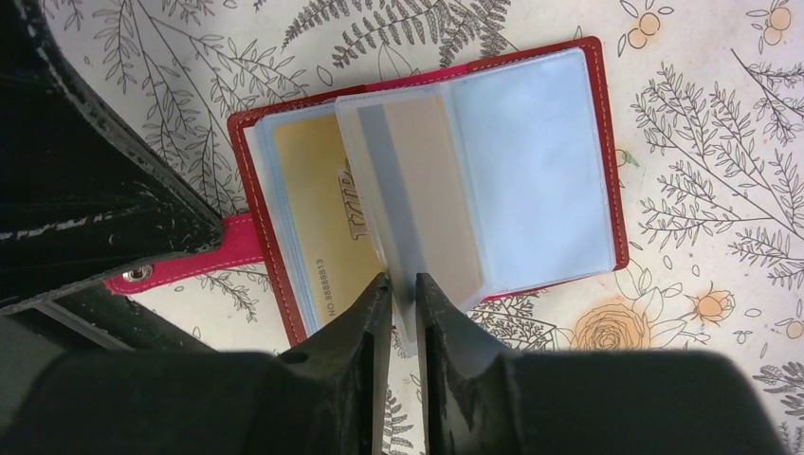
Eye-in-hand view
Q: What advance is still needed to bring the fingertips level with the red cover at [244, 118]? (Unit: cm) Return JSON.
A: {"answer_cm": 6.3}
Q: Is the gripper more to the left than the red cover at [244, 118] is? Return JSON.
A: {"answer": false}
